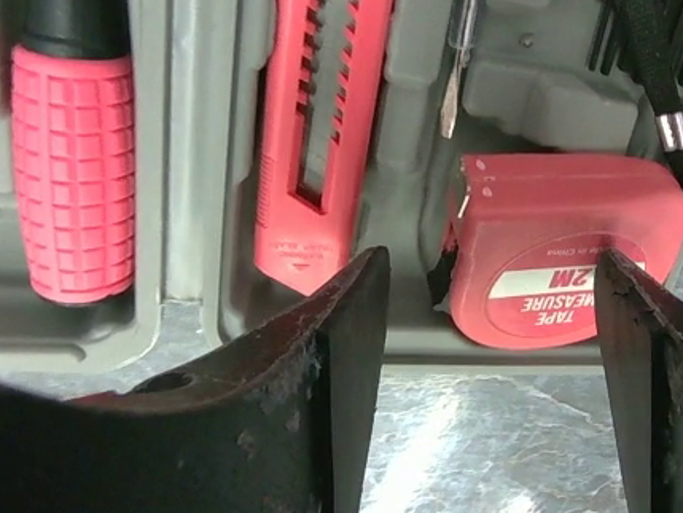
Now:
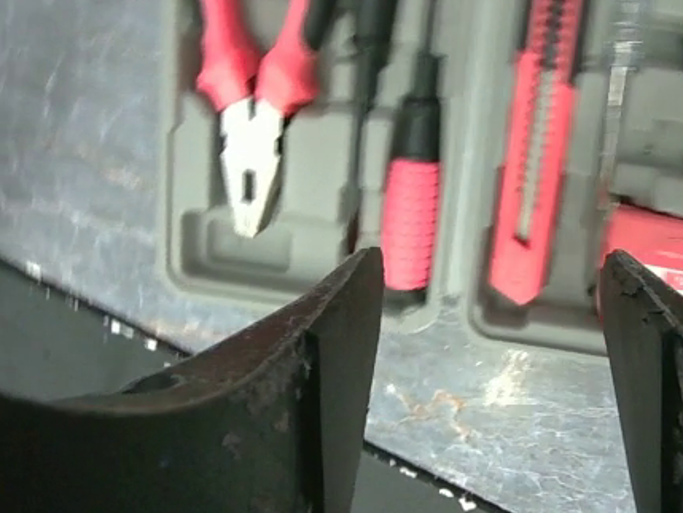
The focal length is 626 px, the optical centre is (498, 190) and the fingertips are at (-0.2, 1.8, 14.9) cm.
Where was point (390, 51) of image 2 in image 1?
out of view
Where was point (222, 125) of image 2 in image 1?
out of view
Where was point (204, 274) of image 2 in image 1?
out of view
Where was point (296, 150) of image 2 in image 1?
out of view
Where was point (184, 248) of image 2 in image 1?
out of view
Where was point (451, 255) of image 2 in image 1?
[172, 233]
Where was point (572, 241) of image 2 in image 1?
[394, 193]
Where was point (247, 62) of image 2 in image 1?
out of view
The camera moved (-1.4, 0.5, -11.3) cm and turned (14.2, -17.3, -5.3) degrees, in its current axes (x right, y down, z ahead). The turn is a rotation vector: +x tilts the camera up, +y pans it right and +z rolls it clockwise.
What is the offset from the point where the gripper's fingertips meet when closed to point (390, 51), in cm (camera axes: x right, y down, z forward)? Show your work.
Match in image 1: out of view, so can't triangulate
Estimated depth ≈ 24.2 cm
Right of the camera = (x - centre x) × depth / focal length = (390 - 498) × 24.2 / 626 = -4.2 cm
Down from the camera = (y - centre y) × depth / focal length = (51 - 190) × 24.2 / 626 = -5.4 cm
From the fingertips = (right, down, depth) - fingertips = (-4.2, -5.4, 24.2) - (-0.2, 1.8, 14.9) = (-4.0, -7.2, 9.3) cm
Between the fingers? no
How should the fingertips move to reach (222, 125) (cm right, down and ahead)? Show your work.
Match in image 1: out of view, so can't triangulate
Estimated depth ≈ 25.2 cm
Right of the camera = (x - centre x) × depth / focal length = (222 - 498) × 25.2 / 626 = -11.1 cm
Down from the camera = (y - centre y) × depth / focal length = (125 - 190) × 25.2 / 626 = -2.6 cm
From the fingertips = (right, down, depth) - fingertips = (-11.1, -2.6, 25.2) - (-0.2, 1.8, 14.9) = (-10.9, -4.4, 10.3) cm
Between the fingers? no
